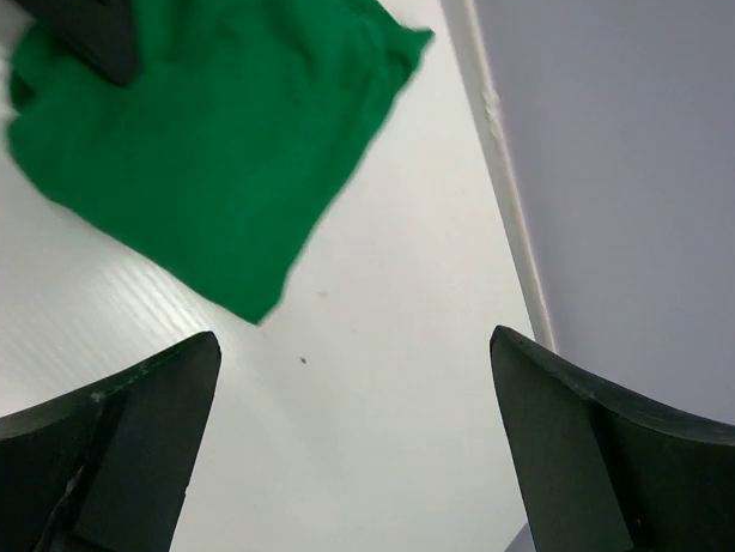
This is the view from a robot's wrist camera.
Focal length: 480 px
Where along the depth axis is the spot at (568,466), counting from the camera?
9.3 centimetres or so.

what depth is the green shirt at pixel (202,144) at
Depth: 25.1 centimetres.

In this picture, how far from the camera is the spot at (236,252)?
Estimated at 28.2 centimetres.

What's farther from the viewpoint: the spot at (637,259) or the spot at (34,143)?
The spot at (637,259) is further.

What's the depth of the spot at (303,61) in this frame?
Maybe 27.5 centimetres.

